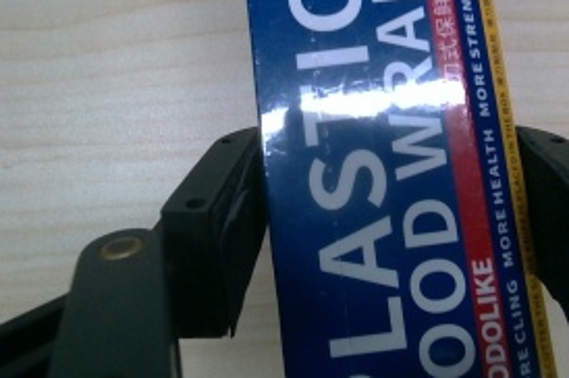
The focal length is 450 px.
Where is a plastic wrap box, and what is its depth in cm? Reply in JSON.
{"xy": [372, 142], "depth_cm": 7.6}
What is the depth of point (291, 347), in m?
0.07
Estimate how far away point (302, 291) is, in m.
0.07
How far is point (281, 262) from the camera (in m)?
0.07
